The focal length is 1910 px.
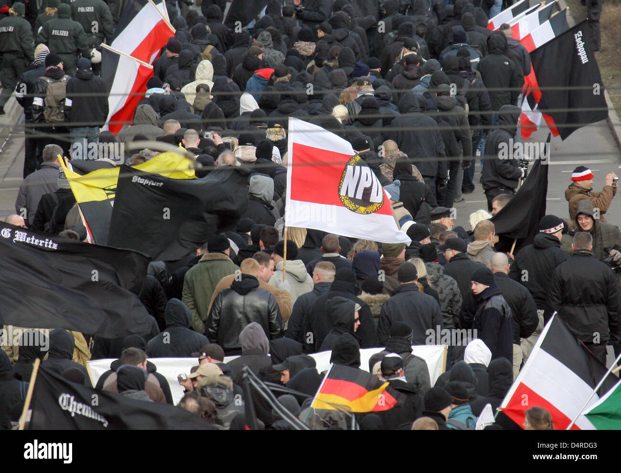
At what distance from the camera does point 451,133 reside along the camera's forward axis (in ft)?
87.3

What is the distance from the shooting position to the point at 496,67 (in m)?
30.2

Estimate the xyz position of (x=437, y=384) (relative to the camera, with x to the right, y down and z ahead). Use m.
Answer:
(0.96, 1.12, 14.37)

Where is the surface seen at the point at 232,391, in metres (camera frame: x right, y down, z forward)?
(-0.55, 1.09, 13.46)

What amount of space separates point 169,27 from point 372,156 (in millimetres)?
9568

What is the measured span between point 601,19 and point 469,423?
36229mm

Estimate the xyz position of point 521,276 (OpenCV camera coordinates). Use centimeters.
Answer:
(209, 39, 1887)

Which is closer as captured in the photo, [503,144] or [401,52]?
[503,144]

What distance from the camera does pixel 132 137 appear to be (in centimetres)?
2472

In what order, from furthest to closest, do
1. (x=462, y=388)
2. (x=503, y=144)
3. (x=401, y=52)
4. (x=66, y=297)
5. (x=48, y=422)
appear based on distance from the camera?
1. (x=401, y=52)
2. (x=503, y=144)
3. (x=66, y=297)
4. (x=462, y=388)
5. (x=48, y=422)

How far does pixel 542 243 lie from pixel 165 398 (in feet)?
18.2

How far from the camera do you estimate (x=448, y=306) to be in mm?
17703

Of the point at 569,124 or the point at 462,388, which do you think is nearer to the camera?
the point at 462,388

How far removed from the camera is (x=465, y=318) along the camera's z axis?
17172mm

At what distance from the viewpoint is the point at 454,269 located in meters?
18.2

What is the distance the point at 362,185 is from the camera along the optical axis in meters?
18.5

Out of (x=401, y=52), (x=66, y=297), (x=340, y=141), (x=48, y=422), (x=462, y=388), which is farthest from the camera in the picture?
(x=401, y=52)

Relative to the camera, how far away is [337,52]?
32.3 meters

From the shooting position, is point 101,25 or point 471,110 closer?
point 471,110

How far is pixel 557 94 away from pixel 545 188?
6761 mm

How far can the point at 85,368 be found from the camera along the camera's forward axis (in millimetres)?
15695

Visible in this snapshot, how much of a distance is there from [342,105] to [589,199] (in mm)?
5758

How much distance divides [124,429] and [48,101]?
1727 cm
